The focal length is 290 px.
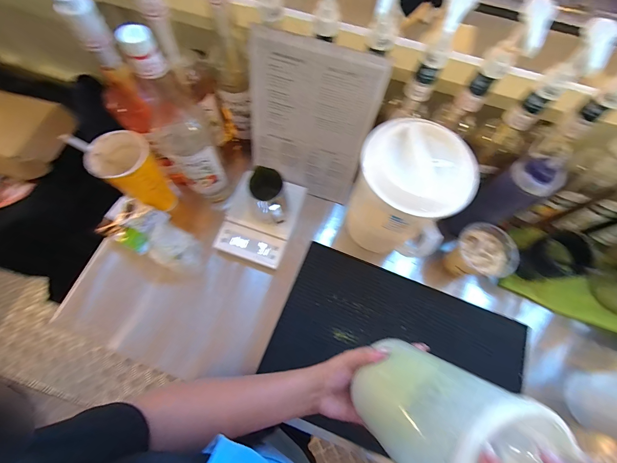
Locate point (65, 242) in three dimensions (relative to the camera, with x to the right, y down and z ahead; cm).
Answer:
(-96.8, 4.3, 114.7)

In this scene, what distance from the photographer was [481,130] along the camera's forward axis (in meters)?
0.456

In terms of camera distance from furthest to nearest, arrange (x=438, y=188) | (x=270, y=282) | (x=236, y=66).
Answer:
1. (x=270, y=282)
2. (x=236, y=66)
3. (x=438, y=188)

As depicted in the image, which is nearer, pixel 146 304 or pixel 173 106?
pixel 173 106

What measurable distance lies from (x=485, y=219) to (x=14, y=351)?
167.2cm

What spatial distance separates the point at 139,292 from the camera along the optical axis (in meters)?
1.242

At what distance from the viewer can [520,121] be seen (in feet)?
1.343

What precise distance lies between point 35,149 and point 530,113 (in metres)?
1.032

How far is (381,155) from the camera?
0.397m

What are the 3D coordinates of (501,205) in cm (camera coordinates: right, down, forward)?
(33.9, -4.6, 50.6)

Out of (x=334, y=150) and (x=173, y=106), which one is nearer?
(x=173, y=106)

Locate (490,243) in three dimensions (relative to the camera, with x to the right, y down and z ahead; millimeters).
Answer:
(321, 21, 508)

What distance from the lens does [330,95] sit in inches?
17.40

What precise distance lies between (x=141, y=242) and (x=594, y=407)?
2.647 feet

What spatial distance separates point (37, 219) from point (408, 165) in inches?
49.70

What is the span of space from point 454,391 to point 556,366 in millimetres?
673

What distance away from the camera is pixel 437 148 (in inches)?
15.97

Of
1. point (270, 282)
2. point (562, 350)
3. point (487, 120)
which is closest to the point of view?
point (487, 120)

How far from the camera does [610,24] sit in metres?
0.292

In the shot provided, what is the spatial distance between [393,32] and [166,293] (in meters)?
1.262

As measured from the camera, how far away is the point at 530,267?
551 millimetres

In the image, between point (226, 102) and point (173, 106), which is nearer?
point (173, 106)

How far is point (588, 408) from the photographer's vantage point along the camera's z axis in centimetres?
47.5
